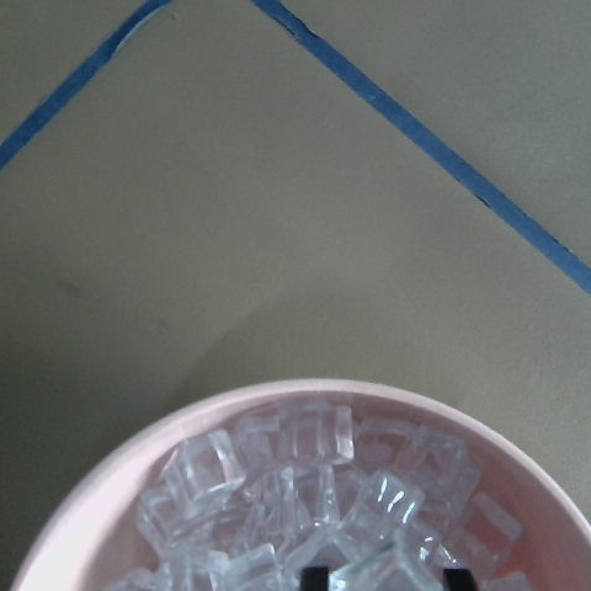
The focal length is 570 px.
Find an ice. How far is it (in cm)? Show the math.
Pixel: (315, 436)
Endpoints: (281, 433), (352, 431)
Size in the image = √((352 − 281)² + (433 − 431)²) = 71 px
Actual size ≈ 2.7 cm
Distance = focal length × actual size / size in the image = 570 × 2.7 / 71 = 21.7 cm
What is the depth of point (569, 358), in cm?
28.1
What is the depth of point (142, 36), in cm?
29.2
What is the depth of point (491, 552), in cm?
22.3
